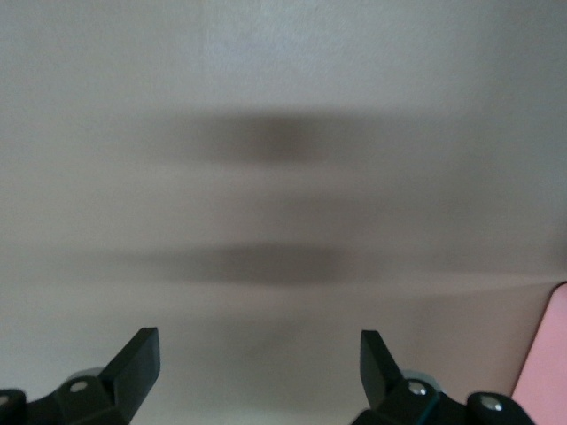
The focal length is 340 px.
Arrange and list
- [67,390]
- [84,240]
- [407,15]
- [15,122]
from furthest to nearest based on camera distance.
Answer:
[84,240], [15,122], [407,15], [67,390]

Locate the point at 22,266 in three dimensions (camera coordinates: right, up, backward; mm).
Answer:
(-194, -39, -250)

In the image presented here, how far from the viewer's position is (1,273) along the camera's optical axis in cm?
25.2

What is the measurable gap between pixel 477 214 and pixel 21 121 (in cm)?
30.2

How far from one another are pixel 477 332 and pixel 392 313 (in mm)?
73

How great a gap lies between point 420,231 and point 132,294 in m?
0.216

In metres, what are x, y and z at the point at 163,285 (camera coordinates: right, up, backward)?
(-0.091, -0.053, -0.255)

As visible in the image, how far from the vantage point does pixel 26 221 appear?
236 mm

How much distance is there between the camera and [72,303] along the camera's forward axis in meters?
0.261

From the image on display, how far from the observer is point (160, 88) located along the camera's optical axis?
7.99 inches

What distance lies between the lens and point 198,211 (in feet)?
0.763

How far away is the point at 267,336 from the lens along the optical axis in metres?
0.273

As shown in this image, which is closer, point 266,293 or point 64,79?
point 64,79

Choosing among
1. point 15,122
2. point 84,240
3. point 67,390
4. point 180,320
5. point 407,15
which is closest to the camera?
point 67,390

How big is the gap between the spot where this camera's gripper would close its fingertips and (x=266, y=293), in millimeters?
94

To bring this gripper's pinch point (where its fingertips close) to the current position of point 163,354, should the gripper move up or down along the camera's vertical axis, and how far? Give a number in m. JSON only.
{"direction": "down", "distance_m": 0.056}

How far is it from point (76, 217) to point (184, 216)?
0.247ft

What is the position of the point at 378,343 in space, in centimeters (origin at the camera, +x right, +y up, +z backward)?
(3.6, -5.0, -13.2)

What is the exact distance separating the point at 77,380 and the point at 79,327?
192 millimetres

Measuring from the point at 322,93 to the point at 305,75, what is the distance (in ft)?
0.047

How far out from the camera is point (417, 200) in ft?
0.752

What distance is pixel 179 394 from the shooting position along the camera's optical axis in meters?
0.297

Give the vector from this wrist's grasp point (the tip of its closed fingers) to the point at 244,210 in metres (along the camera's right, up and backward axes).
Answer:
(-0.017, 0.062, -0.068)

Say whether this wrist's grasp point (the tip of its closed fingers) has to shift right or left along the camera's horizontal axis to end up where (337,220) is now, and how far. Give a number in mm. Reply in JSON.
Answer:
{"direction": "right", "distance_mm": 46}

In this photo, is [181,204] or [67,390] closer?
[67,390]

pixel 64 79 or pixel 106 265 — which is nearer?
pixel 64 79

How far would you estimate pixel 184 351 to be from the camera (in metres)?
0.279
